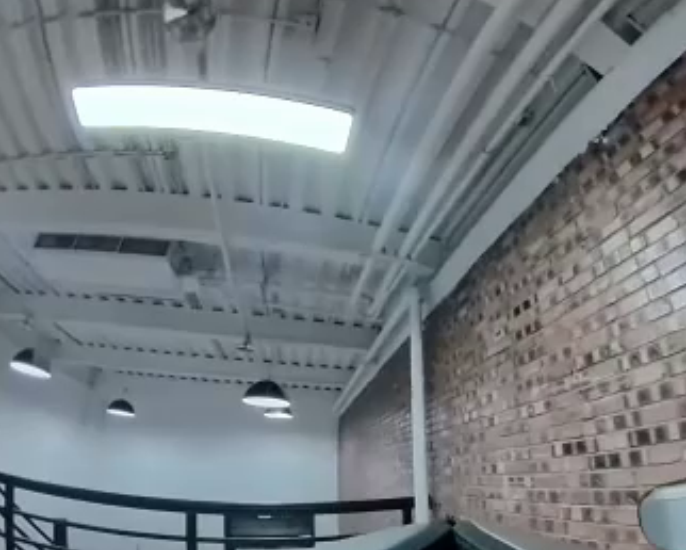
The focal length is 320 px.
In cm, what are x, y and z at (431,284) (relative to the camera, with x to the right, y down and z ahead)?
(69.9, 6.1, 257.3)

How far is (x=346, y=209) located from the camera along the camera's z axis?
2.58 meters

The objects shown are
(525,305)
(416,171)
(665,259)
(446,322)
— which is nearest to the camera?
(665,259)

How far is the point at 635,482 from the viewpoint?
52.7 cm

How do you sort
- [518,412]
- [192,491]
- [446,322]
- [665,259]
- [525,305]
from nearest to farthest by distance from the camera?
[665,259] < [518,412] < [525,305] < [446,322] < [192,491]

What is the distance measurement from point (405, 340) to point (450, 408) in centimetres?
121.5

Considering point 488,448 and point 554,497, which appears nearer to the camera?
point 554,497

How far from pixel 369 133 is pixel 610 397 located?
6.241ft

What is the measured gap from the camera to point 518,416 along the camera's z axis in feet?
3.82

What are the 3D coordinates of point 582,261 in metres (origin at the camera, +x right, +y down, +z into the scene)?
(0.874, -0.101, 1.010)

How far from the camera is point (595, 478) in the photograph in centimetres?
67.2

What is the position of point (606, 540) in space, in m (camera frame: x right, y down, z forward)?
(0.768, 0.796, 0.535)

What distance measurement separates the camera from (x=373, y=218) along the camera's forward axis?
2624 mm

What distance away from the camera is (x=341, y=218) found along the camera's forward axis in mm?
2626

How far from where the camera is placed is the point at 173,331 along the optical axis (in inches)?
151.55

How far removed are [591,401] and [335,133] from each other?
1.39 metres

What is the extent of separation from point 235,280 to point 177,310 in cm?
143.3

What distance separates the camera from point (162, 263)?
270.6 cm

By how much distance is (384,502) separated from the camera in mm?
1799

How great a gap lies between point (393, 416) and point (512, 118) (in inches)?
109.10

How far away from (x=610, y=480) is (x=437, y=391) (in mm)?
1488

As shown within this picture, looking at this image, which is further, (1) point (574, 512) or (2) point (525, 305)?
(2) point (525, 305)
